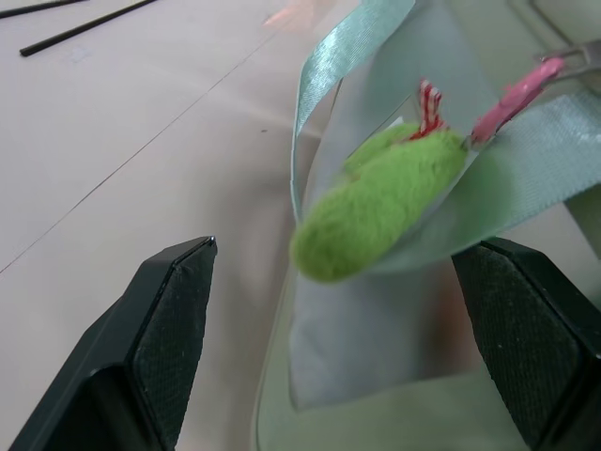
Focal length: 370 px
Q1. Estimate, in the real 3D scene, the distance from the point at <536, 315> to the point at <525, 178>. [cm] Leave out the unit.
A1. 2.8

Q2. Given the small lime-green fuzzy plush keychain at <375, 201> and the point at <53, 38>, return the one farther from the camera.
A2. point at <53, 38>

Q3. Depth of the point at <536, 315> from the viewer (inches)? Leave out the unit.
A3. 2.6

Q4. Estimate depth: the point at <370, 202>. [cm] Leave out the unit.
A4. 7.4

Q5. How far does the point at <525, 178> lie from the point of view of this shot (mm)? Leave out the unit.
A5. 75

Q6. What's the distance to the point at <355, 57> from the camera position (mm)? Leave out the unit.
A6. 144

